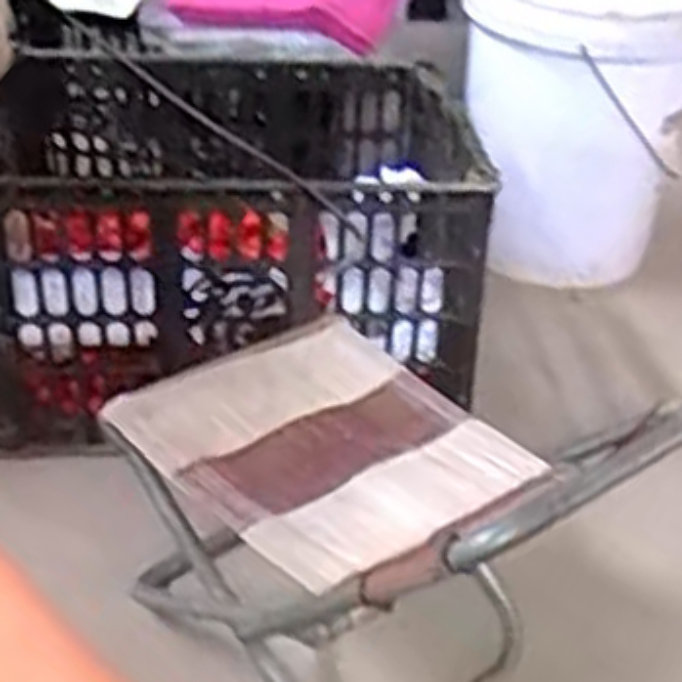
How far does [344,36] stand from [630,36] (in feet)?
1.052

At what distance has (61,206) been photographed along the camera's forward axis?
1.062 m

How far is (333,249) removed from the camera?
1116 mm

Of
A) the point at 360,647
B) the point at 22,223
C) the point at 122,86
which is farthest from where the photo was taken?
the point at 122,86

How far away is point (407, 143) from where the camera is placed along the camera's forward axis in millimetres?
1333

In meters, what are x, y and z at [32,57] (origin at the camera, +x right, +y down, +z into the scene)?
(-0.335, -0.308, 1.343)

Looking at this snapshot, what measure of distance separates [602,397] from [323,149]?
0.445m

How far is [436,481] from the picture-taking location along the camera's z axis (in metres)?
0.868

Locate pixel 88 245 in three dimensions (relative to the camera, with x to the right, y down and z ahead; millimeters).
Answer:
(-224, -84, 1082)

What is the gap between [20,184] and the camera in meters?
1.049

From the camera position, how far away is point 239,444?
904 mm

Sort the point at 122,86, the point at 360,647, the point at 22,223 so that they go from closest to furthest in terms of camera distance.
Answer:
the point at 360,647 < the point at 22,223 < the point at 122,86

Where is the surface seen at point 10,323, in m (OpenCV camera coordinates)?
(-0.297, -0.014, 1.097)

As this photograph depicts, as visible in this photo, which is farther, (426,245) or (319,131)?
(319,131)

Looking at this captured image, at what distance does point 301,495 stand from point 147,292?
336 millimetres

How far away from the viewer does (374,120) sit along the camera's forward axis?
4.458 ft

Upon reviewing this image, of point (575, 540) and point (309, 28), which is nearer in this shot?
point (575, 540)

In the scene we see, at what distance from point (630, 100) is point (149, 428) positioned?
755mm

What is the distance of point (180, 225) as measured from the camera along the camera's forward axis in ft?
3.563

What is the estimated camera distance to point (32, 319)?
1102mm

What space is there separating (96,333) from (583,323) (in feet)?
2.020

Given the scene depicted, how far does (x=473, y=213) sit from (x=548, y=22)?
373 mm

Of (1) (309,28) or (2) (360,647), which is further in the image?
(1) (309,28)
